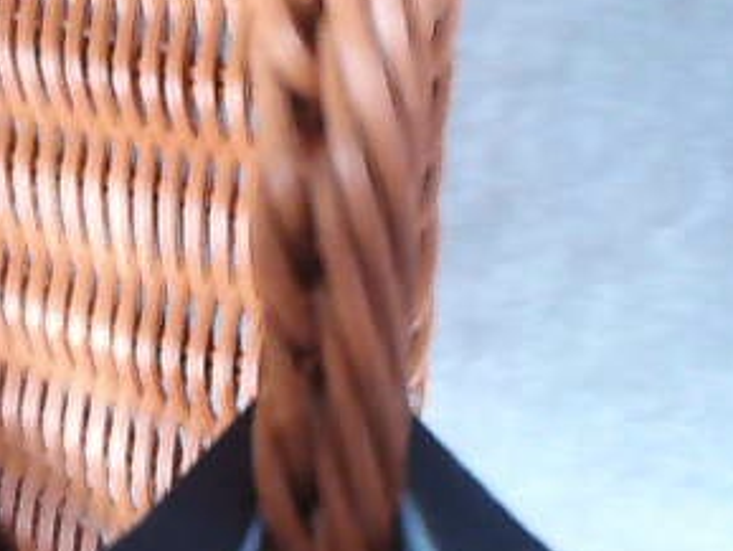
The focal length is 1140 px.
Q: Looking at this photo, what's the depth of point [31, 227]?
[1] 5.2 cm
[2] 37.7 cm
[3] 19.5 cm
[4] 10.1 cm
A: [3] 19.5 cm
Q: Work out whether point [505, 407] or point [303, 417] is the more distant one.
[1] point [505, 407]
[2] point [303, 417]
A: [1] point [505, 407]
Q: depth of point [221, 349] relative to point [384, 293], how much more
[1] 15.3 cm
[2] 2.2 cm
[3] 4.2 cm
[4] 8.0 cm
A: [4] 8.0 cm
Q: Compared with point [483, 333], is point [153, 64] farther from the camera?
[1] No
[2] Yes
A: [1] No
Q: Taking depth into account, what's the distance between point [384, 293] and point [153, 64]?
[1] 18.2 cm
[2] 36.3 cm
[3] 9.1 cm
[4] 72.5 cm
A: [3] 9.1 cm
